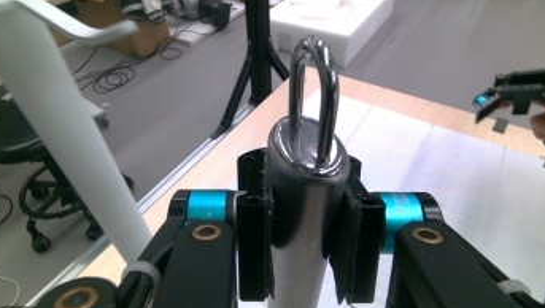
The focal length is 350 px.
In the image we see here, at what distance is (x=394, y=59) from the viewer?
211.3 centimetres

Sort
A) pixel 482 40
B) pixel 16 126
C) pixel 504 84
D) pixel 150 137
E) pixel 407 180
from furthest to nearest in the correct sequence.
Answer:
1. pixel 482 40
2. pixel 150 137
3. pixel 16 126
4. pixel 407 180
5. pixel 504 84

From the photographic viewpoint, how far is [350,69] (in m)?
2.044

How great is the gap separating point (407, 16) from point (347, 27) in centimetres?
86.3

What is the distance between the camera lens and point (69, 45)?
7.727 feet

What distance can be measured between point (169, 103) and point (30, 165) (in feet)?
2.328

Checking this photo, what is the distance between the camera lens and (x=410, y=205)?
8.6cm

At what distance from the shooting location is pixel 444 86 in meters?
1.897

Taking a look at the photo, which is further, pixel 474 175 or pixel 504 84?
pixel 474 175

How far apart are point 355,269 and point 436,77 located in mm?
2136

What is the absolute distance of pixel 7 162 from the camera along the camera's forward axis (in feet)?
3.168

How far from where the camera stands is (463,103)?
1.775 m

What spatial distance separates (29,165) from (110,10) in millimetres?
1036

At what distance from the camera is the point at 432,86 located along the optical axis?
1.899 metres

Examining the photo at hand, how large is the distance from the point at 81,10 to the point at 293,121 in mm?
2617

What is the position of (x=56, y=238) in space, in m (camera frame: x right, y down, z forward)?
(-0.807, 0.317, 1.241)

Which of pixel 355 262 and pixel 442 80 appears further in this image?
pixel 442 80

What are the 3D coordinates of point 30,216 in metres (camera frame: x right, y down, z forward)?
(-0.834, 0.217, 1.145)

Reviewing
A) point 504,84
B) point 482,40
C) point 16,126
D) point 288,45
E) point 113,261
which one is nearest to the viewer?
point 504,84

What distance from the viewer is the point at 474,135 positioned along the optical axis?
686 millimetres

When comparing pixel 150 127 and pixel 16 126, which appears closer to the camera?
pixel 16 126

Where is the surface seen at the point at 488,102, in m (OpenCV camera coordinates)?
(0.271, -0.065, 0.440)

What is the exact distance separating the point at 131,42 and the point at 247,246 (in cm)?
231.8
